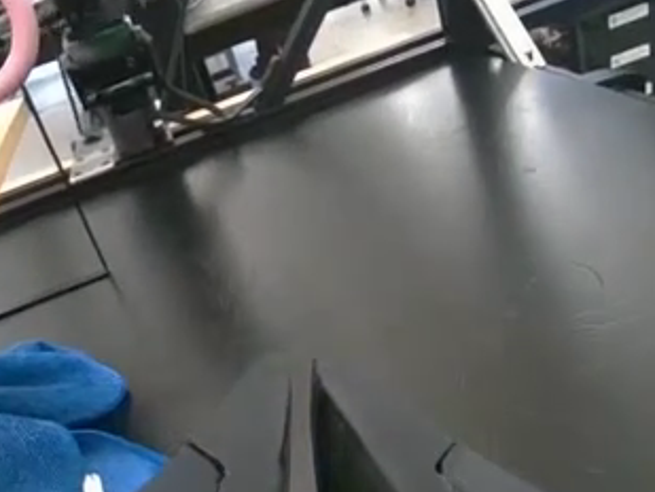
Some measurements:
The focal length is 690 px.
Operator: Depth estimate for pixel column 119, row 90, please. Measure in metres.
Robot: Approximately 0.688 m.
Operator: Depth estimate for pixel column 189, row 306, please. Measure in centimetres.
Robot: Approximately 44.2 cm.
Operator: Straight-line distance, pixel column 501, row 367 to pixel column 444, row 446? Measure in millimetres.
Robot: Approximately 259 mm.
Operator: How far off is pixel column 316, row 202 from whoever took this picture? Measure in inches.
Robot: Approximately 20.7 in.
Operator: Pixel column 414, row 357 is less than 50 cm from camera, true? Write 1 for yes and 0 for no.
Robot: 1
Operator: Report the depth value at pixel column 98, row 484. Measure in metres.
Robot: Approximately 0.298 m.
